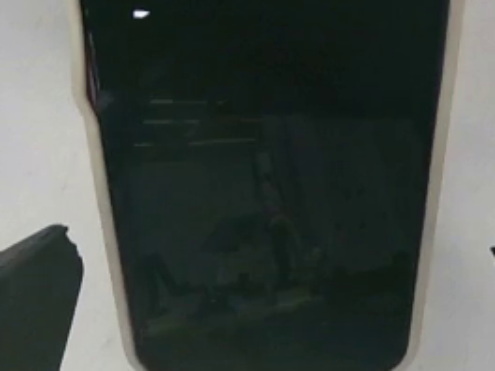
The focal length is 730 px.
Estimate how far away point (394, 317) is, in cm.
17.3
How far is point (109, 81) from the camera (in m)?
0.14
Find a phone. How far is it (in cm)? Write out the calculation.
Location: (265, 72)
Edge pixels: (76, 54), (452, 70)
Apparent span = √((452 − 76)² + (70 − 54)²) = 376 px
True span ≈ 7.1 cm
Depth = focal length × true span ÷ apparent span = 730 × 7.1 ÷ 376 = 13.8 cm
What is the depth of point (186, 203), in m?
0.16
